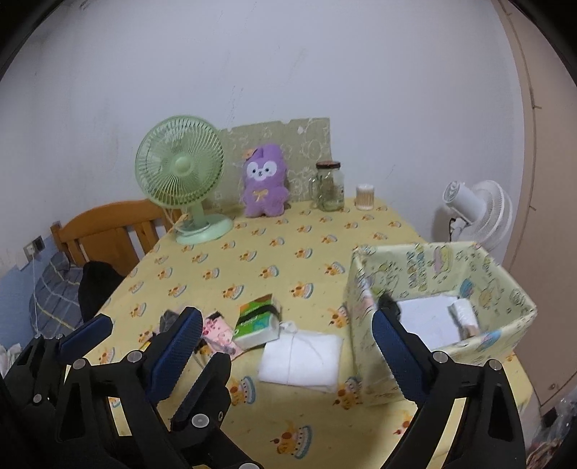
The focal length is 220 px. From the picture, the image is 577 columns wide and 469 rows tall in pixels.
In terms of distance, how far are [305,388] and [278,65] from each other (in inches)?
31.09

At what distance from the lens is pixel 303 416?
17.5 cm

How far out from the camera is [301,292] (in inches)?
13.77

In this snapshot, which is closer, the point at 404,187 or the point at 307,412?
the point at 307,412

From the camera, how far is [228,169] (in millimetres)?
693

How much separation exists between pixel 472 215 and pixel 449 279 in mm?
519

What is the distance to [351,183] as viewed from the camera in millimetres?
714

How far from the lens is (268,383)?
215mm

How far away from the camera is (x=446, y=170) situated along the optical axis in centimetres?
66.1

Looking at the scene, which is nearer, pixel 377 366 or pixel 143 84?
pixel 377 366

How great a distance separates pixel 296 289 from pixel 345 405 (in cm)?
20.3

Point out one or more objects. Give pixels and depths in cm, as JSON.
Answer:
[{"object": "printed box", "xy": [440, 306], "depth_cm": 25.8}, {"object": "white cloth", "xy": [301, 357], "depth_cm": 21.5}]

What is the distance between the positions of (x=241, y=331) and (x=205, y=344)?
70 millimetres

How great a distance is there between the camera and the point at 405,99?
0.550m

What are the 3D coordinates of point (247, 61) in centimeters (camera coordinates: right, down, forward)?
(-12.5, -59.1, 50.8)

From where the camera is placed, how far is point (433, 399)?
0.147 ft

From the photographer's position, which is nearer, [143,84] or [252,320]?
[252,320]

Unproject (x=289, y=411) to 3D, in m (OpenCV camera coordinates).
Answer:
(0.003, 0.166, 0.182)
